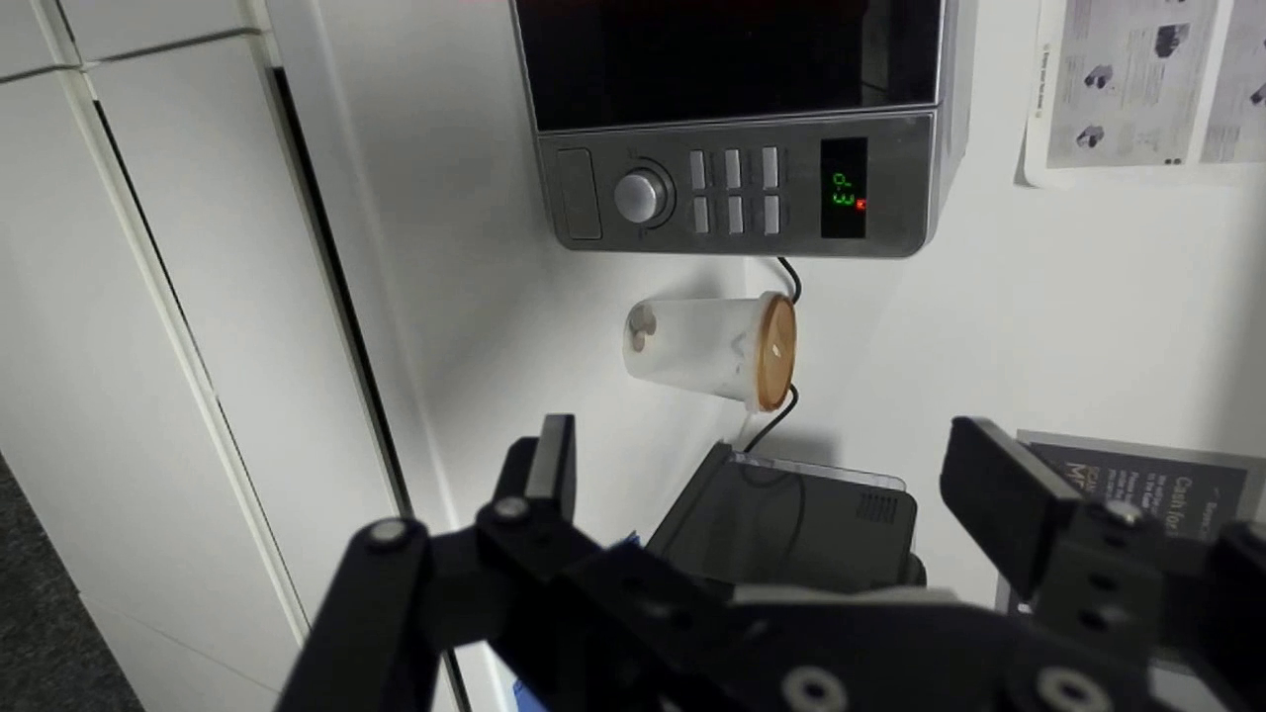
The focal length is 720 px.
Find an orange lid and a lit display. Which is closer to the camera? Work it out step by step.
Orange lid: at (778, 352), depth ≈ 56.9 cm
Lit display: at (844, 188), depth ≈ 37.5 cm
Compare the depths: 37.5 < 56.9
Closer to the camera: lit display
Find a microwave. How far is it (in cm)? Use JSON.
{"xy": [730, 68], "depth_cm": 37.8}
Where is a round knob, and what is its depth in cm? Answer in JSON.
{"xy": [642, 197], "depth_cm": 42.1}
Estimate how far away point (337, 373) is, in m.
0.45
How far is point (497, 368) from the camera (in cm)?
46.3
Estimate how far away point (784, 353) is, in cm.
58.1
